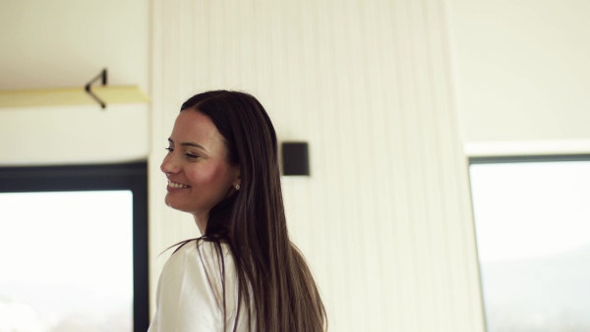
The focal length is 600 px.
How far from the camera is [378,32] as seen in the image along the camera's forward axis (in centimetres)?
275

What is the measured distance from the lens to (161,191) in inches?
103

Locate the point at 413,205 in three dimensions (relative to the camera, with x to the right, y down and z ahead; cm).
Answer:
(51, 17, 262)

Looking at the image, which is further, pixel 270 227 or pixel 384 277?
pixel 384 277

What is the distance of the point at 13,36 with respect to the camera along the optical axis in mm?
2730

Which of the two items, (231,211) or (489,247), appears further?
(489,247)

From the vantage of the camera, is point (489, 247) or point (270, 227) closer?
point (270, 227)

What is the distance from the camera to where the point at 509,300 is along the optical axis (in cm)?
284

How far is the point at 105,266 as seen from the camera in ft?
9.02

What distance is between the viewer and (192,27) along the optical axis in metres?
2.75

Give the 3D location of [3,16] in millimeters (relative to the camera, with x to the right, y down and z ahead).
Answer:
(-1332, -685, 2760)

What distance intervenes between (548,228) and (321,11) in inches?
59.1

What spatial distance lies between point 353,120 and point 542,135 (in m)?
0.86

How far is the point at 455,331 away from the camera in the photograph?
2.54 metres

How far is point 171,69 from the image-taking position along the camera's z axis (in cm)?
271

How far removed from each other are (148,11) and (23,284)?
138cm

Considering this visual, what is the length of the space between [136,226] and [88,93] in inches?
25.5

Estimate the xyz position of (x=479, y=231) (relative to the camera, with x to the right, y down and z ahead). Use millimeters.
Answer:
(883, 313, 2895)

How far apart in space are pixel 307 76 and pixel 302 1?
1.19 ft

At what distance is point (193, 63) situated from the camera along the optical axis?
2719 mm

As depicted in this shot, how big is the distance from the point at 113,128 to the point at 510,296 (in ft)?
6.52
